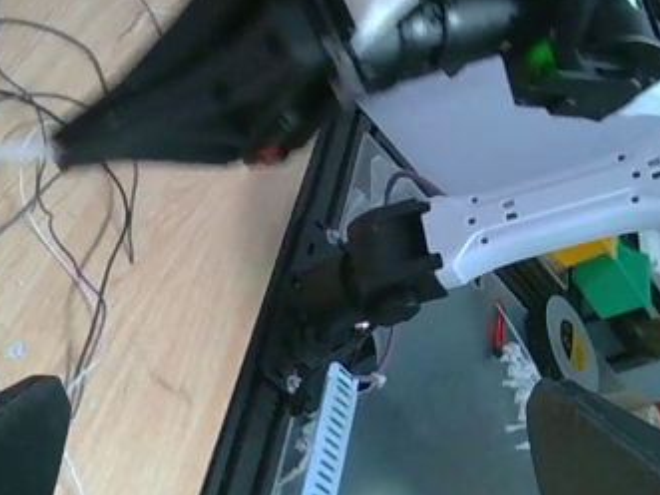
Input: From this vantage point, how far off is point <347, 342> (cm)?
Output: 70.7 cm
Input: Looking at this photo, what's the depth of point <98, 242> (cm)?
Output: 57.0 cm
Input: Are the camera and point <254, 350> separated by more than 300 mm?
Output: Yes
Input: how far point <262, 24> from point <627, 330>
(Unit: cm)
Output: 181.4 cm
